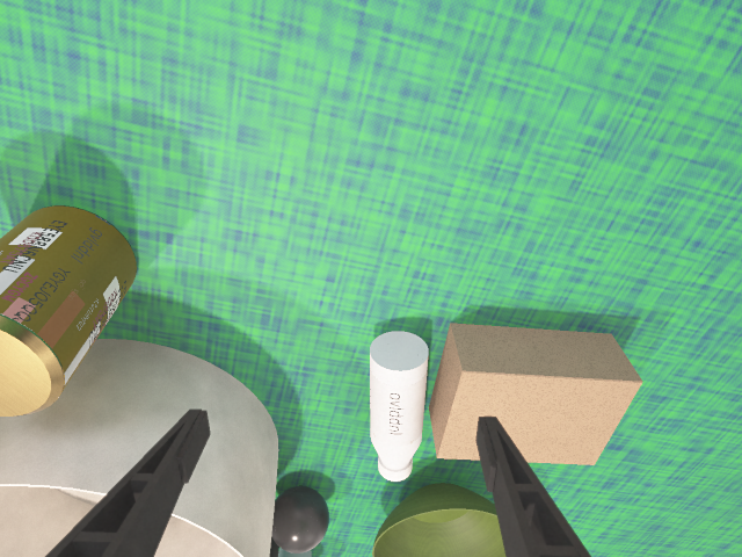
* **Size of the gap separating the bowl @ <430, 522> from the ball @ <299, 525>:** 2 inches
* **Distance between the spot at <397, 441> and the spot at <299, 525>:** 5 inches
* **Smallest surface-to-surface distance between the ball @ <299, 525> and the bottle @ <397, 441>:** 3 inches
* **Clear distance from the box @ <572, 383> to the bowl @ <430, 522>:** 3 inches
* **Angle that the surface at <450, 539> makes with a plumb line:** 44°
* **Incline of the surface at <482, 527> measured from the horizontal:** 47°
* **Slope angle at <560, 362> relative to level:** 90°
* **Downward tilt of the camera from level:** 56°
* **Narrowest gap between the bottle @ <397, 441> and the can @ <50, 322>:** 7 inches
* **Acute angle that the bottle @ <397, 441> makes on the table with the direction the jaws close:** 90°
